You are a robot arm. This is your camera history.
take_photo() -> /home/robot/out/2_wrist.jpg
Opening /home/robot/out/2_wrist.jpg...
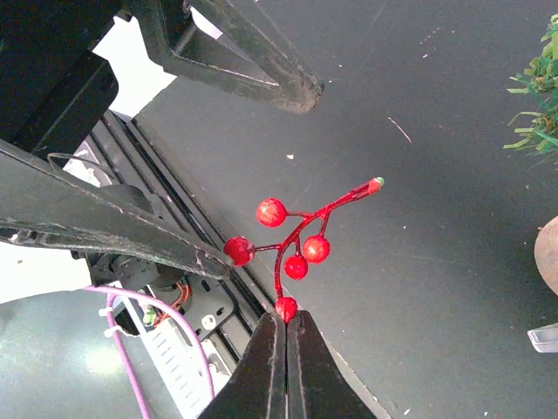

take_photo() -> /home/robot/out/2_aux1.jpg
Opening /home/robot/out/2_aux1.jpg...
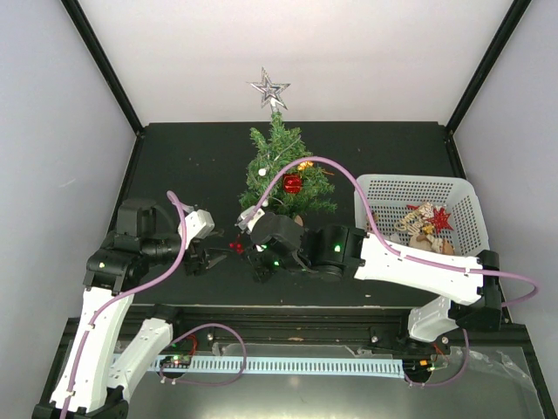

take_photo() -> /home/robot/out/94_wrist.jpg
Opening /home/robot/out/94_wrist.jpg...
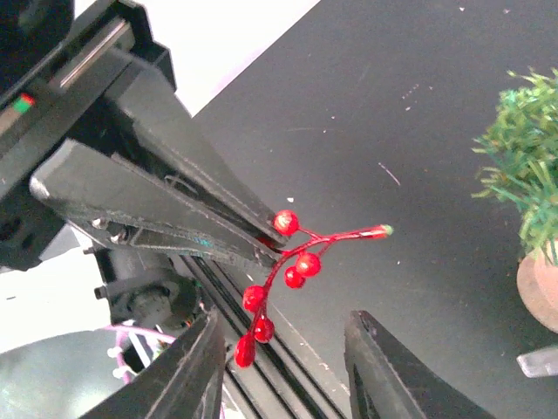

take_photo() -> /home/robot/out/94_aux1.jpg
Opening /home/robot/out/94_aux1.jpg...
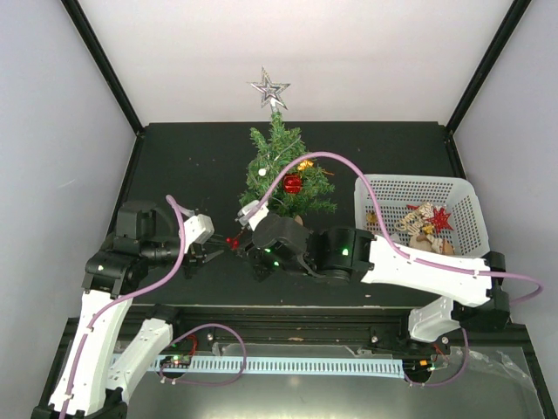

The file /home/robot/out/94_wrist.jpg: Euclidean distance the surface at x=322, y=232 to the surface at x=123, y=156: 0.318 m
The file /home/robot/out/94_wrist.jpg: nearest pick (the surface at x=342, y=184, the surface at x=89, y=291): the surface at x=89, y=291
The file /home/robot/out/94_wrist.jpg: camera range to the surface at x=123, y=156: 0.138 m
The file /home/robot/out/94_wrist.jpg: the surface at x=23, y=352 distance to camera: 0.490 m
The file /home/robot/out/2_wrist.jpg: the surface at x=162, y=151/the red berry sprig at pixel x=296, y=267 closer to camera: the red berry sprig at pixel x=296, y=267
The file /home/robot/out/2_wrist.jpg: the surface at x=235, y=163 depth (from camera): 0.447 m
